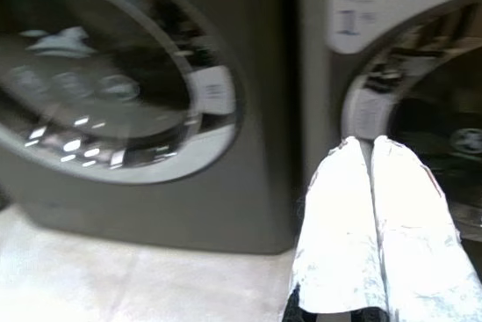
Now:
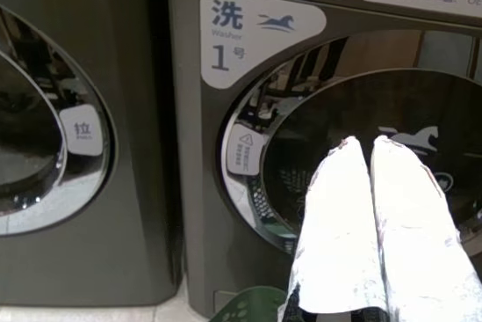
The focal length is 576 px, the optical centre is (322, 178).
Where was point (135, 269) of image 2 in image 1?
[257, 222]
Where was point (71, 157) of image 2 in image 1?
[203, 115]
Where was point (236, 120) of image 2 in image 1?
[361, 84]
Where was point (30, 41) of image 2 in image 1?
[167, 2]
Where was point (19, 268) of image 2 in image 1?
[156, 213]
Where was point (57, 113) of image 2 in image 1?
[190, 74]
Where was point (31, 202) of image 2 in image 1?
[167, 155]
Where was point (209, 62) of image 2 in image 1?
[335, 27]
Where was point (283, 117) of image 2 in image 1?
[411, 80]
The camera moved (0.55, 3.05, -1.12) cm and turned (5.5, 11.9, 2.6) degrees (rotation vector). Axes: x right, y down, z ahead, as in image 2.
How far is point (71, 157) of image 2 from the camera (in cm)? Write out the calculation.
Match in image 1: (203, 115)
Lens distortion: small
With the camera's turn undone = (203, 115) rotated by (-5.5, -11.9, -2.6) degrees = (70, 177)
Disparity in y = 177 - 157 = 20 px
Pixels from centre = 177 - 178 = -1 px
Depth = (focal length * move down - pixels from centre * move ahead) / disparity = (576 * 3.05 - (-1) * (-1.12)) / 20 = (1756.8 - 1.12) / 20 = 1755.68 / 20 = 87.8 cm
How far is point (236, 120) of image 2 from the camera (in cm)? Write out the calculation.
Match in image 1: (361, 84)
Lens distortion: small
With the camera's turn undone = (361, 84) rotated by (-5.5, -11.9, -2.6) degrees = (238, 141)
Disparity in y = 141 - 120 = 21 px
Pixels from centre = 141 - 178 = -37 px
Depth = (focal length * move down - pixels from centre * move ahead) / disparity = (576 * 3.05 - (-37) * (-1.12)) / 21 = (1756.8 - 41.44) / 21 = 1715.36 / 21 = 81.7 cm
